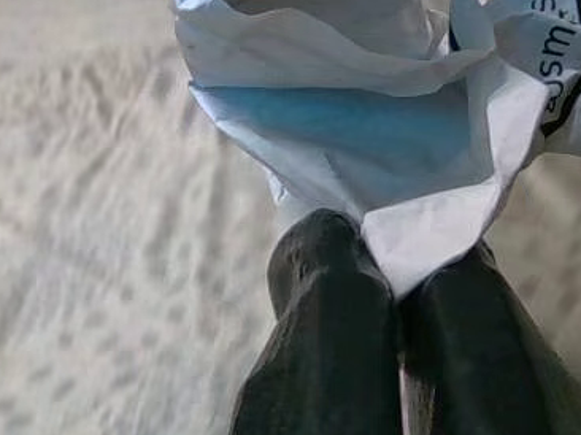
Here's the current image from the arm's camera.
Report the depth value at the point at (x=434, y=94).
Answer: ~10cm
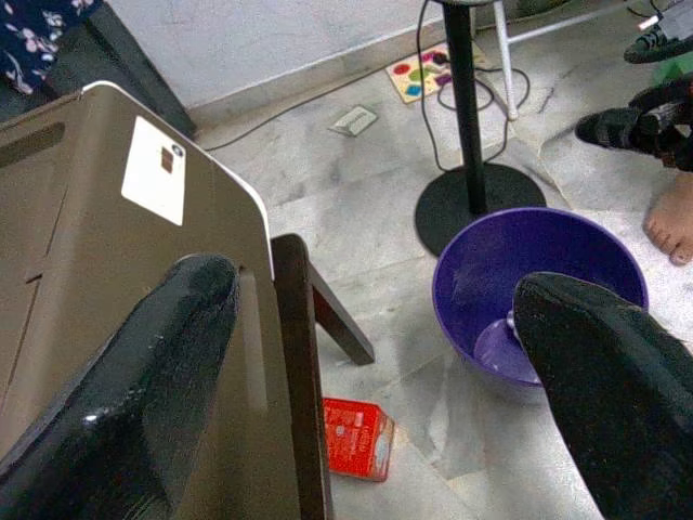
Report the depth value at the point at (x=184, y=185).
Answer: ~36cm
